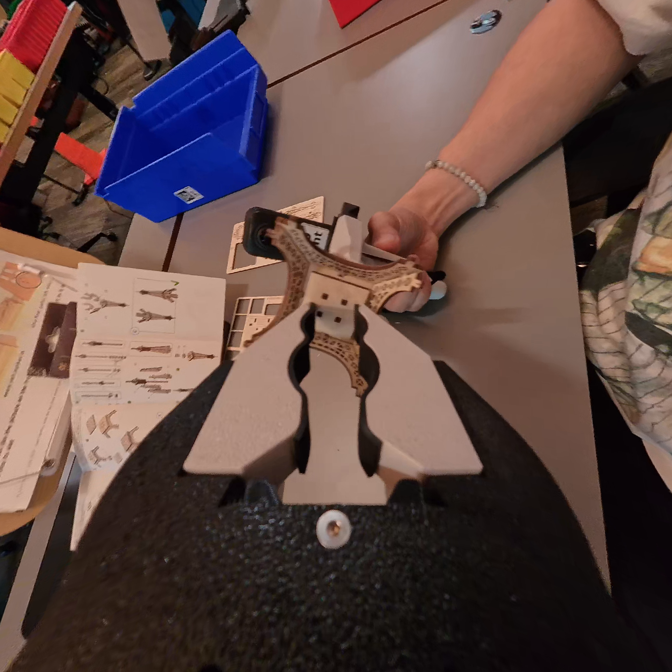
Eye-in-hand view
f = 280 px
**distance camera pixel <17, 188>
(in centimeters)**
Maybe 127.4 cm.

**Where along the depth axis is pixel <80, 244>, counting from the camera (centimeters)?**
It's 241.7 cm away.

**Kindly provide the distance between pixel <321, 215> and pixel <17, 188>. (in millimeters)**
Straight line: 1745 mm.

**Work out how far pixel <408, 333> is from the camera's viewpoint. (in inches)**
Roughly 11.7 in from the viewpoint.

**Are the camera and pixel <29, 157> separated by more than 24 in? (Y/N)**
Y.

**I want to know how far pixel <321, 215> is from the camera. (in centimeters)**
Maybe 39.0 cm.

